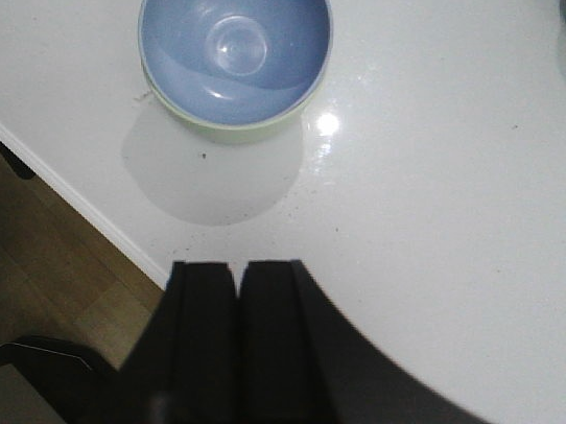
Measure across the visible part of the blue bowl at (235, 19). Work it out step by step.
Real size ~ 13.1 cm
Edge pixels: (139, 32), (330, 32)
Size in the image = 330 - 139 = 191 px
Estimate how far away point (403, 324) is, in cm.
33.6
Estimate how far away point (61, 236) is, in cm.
111.7
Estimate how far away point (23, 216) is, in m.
1.138
